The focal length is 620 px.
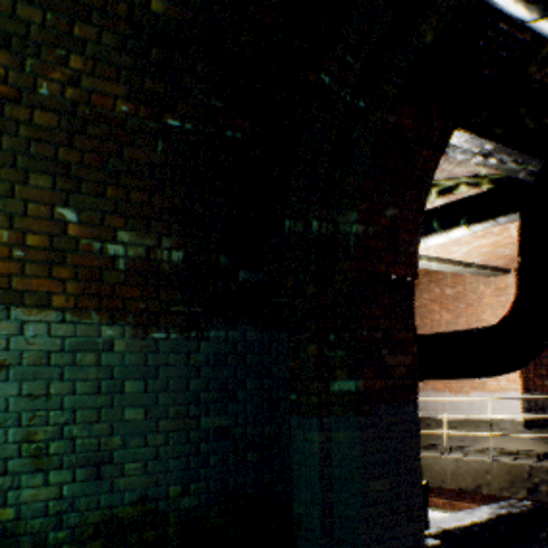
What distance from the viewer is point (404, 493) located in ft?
14.8

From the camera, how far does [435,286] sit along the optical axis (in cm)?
1698

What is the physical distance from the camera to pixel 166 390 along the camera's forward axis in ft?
14.4

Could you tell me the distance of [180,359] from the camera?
14.7 feet

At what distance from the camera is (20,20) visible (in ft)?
12.7

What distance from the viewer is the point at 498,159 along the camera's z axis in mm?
7355

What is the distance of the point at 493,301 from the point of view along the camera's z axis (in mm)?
15256

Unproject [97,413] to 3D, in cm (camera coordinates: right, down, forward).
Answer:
(-113, 94, 412)

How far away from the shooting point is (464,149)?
707 centimetres

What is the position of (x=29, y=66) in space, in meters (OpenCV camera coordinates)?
(-1.41, -1.19, 3.97)

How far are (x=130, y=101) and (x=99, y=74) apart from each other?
0.79ft

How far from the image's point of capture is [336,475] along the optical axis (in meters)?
4.53

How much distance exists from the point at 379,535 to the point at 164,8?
12.6 feet

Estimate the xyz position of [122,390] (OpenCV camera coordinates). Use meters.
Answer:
(-1.00, 0.81, 4.23)

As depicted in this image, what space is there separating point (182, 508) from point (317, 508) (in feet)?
3.21
